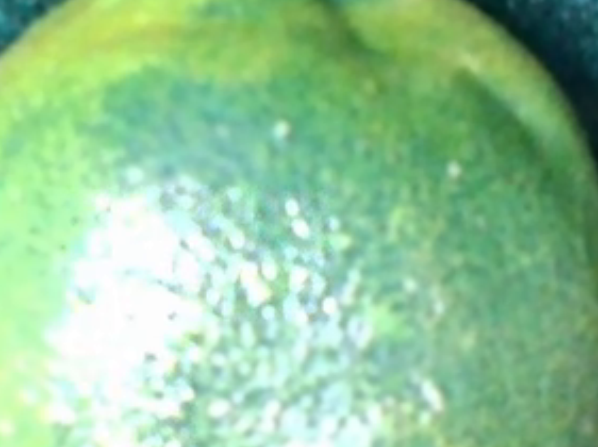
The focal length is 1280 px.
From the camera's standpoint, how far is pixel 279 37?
0.279ft

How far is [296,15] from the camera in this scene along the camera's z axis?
3.43 inches

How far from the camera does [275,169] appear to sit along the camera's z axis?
8.1 cm

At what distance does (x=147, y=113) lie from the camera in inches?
3.23

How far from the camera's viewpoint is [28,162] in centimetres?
8.4

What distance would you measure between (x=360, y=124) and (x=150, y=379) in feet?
0.069

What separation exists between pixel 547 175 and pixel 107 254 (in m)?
0.031

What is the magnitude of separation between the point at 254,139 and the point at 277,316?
0.037 feet

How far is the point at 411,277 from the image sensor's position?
8.1cm

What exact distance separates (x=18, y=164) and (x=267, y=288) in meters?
0.019

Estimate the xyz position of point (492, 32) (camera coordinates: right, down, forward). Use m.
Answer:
(0.015, -0.014, 0.098)

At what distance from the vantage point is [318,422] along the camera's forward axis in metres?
0.081

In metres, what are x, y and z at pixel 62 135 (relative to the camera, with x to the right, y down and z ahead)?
(-0.016, -0.006, 0.084)

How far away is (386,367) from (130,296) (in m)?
0.017

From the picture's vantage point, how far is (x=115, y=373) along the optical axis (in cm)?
8.1

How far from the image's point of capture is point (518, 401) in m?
0.085

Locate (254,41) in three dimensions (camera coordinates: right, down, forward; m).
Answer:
(-0.003, -0.012, 0.085)
